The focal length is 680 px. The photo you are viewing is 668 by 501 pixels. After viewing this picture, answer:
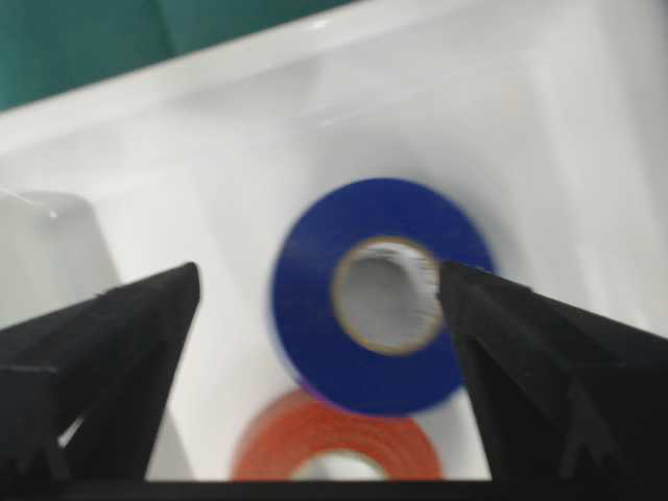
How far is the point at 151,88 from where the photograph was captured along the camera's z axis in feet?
0.584

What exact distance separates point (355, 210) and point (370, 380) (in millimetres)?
53

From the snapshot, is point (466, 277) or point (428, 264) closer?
point (466, 277)

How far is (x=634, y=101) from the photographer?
0.214 m

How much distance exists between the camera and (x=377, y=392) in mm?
205

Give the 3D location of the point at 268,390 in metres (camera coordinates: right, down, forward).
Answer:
(-0.022, 0.046, 0.239)

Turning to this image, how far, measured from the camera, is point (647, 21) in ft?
0.655

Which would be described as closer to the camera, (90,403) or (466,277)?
(90,403)

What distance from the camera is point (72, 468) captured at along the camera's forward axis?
11.5 cm

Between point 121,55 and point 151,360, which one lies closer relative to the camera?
point 151,360

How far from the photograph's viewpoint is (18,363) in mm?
92

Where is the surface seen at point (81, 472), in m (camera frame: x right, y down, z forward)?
(-0.043, 0.036, 0.116)

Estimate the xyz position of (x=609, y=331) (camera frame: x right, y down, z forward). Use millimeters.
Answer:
(42, 11, 103)

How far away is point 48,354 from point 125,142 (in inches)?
4.36

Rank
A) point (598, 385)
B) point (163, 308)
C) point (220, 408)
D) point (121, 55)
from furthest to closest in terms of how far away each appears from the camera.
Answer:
1. point (220, 408)
2. point (121, 55)
3. point (163, 308)
4. point (598, 385)

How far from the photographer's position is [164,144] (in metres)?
0.207

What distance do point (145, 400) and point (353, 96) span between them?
0.134 meters

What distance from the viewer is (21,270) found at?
205 millimetres

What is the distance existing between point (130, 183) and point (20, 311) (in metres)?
0.053

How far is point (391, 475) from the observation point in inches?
8.97

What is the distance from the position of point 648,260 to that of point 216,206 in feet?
0.487

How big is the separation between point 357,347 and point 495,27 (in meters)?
0.109

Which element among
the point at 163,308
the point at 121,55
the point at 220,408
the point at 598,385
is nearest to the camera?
the point at 598,385
